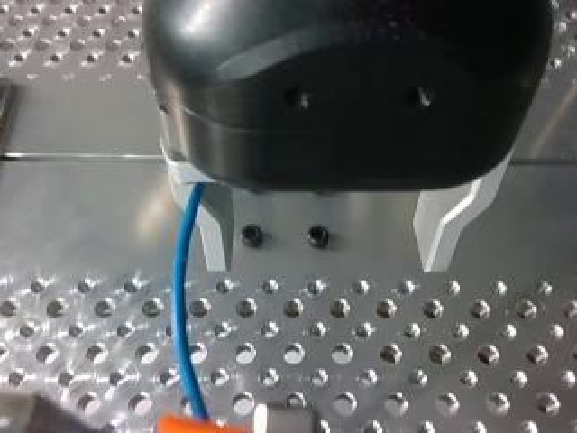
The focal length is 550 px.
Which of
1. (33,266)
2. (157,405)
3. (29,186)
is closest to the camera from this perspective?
(157,405)

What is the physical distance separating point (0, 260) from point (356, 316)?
159mm

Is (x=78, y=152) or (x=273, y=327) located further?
(x=78, y=152)

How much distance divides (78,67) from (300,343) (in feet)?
0.65

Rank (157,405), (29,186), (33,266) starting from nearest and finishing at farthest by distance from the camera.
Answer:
1. (157,405)
2. (33,266)
3. (29,186)

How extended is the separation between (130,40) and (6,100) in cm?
7.5

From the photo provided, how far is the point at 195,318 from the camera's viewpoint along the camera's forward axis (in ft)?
0.76

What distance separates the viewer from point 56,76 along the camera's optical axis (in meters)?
0.30

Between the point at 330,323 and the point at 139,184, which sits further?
the point at 139,184

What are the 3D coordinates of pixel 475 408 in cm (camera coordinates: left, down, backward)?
(-7.3, 7.5, -21.4)

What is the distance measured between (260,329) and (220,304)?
0.02 m

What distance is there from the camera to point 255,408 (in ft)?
0.69

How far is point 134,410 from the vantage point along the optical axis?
211mm

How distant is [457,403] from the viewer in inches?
8.45

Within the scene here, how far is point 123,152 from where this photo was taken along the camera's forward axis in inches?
10.84

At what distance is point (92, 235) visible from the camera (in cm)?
25.1

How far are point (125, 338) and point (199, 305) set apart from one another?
0.108 feet

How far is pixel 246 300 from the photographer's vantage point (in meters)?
0.24

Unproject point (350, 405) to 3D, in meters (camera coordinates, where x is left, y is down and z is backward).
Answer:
(-0.024, 0.074, -0.213)

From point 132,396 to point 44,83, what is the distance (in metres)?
0.18

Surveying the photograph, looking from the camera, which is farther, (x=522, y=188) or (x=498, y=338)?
(x=522, y=188)

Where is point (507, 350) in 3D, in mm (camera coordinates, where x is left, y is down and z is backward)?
(-91, 56, -226)

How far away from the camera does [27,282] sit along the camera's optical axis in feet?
0.78
